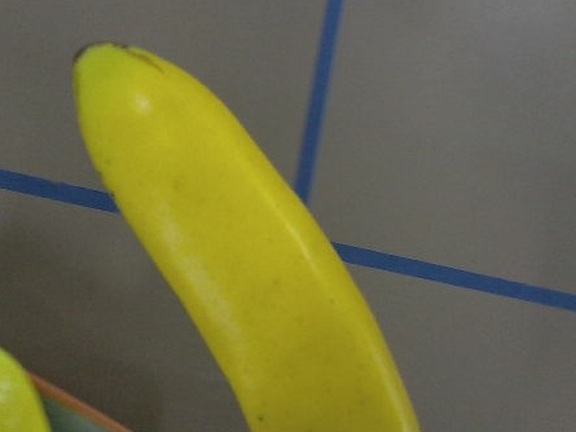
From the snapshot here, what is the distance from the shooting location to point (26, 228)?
1.096 ft

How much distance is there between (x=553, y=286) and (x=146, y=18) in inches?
11.54

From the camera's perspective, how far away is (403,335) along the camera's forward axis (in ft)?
1.160

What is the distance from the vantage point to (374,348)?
131mm

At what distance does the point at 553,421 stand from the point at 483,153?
166 mm

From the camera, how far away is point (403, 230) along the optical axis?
35.8cm

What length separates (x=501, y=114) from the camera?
37.0cm

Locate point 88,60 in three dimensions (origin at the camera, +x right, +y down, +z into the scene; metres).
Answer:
(-0.049, -0.039, 0.149)

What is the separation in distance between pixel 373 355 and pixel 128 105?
0.078 m

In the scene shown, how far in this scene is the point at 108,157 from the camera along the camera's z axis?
0.459 feet

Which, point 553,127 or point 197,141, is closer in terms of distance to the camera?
point 197,141

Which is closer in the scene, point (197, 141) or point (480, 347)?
point (197, 141)

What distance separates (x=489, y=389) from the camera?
357mm

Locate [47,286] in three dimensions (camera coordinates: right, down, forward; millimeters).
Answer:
(-130, 38, 333)

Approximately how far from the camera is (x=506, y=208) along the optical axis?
0.366m

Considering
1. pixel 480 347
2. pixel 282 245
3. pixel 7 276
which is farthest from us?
pixel 480 347

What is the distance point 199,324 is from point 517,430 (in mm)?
286

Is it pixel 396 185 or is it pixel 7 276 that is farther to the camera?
pixel 396 185

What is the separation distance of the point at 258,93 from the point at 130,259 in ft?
0.393

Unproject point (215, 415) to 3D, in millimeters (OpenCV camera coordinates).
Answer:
(-40, 109, 338)

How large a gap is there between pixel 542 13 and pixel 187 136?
327 mm

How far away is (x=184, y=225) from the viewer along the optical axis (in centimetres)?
13.5

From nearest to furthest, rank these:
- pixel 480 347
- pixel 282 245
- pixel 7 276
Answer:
pixel 282 245
pixel 7 276
pixel 480 347
